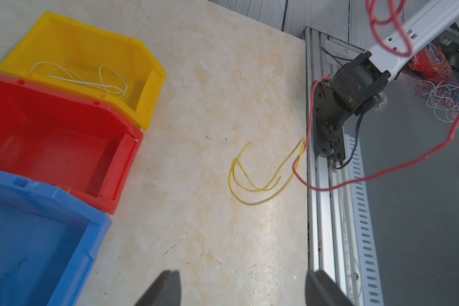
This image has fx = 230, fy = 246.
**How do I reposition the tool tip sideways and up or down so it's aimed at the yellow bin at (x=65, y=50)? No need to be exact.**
Left by 280 mm and up by 49 mm.

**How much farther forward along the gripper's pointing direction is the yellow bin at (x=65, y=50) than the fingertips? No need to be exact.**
339 mm.

